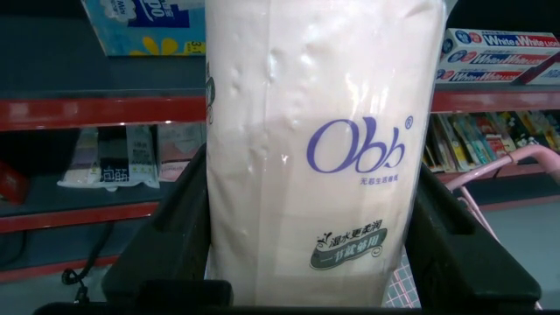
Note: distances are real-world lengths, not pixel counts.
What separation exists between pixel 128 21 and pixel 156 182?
0.462 m

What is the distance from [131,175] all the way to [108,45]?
0.398 metres

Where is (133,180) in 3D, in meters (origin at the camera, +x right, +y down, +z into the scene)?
(-0.352, 0.056, 0.689)

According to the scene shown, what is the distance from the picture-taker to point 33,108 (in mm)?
344

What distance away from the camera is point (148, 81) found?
37.8cm

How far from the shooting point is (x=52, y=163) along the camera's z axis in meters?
0.703

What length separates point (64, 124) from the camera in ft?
1.186

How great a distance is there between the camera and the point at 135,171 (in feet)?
2.277

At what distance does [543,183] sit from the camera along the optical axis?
139.5 centimetres

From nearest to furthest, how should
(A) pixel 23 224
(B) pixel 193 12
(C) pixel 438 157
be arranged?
(B) pixel 193 12 < (A) pixel 23 224 < (C) pixel 438 157

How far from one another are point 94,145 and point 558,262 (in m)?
1.962

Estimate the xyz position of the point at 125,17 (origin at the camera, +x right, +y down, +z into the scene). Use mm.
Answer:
(-183, -167, 338)

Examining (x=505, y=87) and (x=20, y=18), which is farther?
(x=505, y=87)

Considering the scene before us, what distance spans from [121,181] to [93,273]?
555mm

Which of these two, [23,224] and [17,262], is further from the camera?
[17,262]

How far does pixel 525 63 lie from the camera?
474mm

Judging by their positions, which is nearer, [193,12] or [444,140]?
[193,12]

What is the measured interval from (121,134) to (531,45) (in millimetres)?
840

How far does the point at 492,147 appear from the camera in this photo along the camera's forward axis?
3.323 ft

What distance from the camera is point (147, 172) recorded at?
2.335 ft

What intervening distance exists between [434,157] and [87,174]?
3.274ft

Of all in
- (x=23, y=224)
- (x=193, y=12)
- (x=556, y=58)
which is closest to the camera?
(x=193, y=12)

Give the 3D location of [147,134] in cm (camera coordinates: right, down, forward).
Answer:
(-35.1, -6.2, 76.0)
